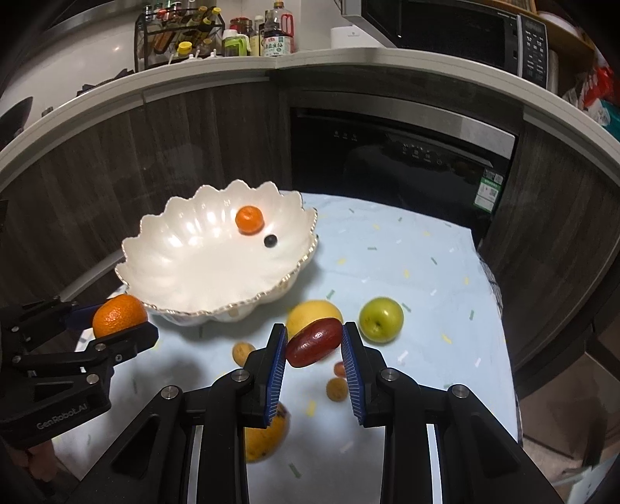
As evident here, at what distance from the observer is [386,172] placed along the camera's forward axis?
0.517 metres

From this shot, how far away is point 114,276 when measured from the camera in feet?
1.498

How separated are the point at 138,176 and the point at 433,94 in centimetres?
64.8

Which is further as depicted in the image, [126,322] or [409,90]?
[409,90]

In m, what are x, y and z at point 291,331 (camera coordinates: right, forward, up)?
(-0.019, 0.213, -0.059)

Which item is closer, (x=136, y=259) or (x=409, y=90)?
(x=136, y=259)

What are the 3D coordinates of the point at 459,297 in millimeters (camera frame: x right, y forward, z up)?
(200, 281, -41)

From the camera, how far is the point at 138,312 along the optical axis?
12.6cm

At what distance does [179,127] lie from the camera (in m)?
0.423

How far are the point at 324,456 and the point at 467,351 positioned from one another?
7.51 inches

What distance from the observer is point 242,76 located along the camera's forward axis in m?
0.459

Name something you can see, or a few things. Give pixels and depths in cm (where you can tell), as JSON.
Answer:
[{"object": "light blue cloth", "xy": [426, 271], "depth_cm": 32.5}, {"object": "dark red oblong fruit", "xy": [315, 342], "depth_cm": 11.0}, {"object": "black dishwasher", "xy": [403, 163], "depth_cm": 47.2}, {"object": "microwave", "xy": [457, 30]}]

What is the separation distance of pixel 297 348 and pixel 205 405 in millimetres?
54

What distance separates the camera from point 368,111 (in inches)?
17.58

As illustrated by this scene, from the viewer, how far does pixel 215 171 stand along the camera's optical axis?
570 millimetres

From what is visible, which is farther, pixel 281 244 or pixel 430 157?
pixel 430 157

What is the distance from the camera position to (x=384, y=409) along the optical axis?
0.064 meters

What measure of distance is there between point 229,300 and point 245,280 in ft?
0.125
